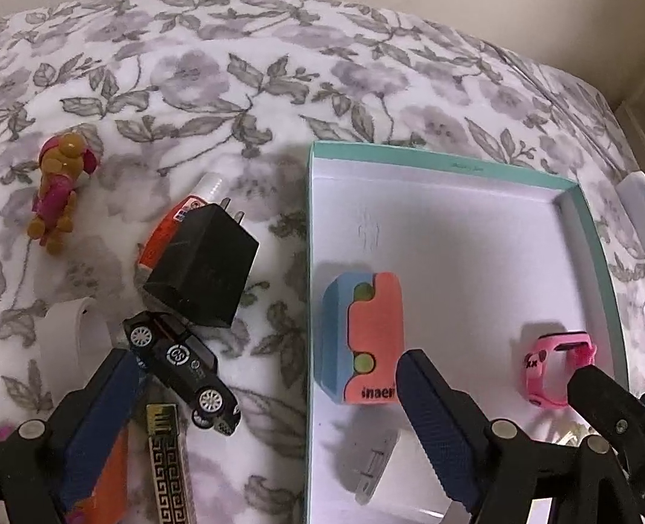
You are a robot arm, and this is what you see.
the point at (316, 415) distance to camera (mm) = 180
lens-to-point at (139, 323) distance (mm) = 156
depth at the point at (154, 188) (mm) = 220
the point at (360, 347) depth estimate (mm) = 179
farthest of the point at (453, 245) and the point at (438, 116) = point at (438, 116)
Euclidean the point at (496, 325)–the point at (316, 415) (mm) = 126
